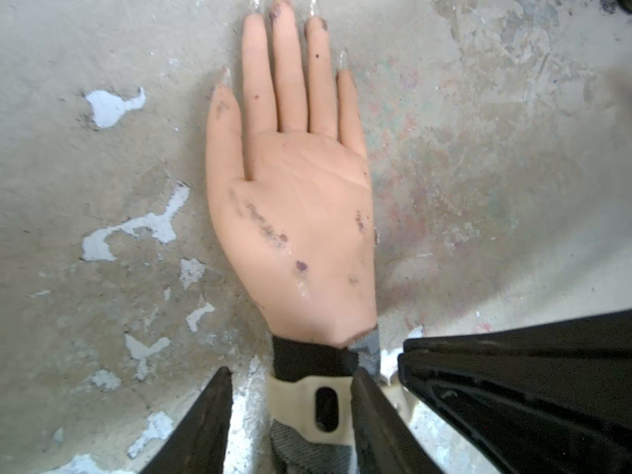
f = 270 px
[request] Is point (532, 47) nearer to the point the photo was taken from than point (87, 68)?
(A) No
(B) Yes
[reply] (A)
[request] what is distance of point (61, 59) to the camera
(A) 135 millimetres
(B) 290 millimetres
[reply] (A)
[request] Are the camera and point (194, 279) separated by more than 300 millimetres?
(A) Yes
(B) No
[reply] (B)
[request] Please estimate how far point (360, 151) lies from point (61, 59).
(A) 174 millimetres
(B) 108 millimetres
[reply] (A)
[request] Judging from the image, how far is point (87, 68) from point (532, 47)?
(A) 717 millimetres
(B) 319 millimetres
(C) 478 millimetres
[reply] (B)
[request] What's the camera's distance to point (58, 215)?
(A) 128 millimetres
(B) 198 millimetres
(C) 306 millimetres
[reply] (A)
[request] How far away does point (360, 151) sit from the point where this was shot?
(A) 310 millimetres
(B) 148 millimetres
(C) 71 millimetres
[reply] (B)
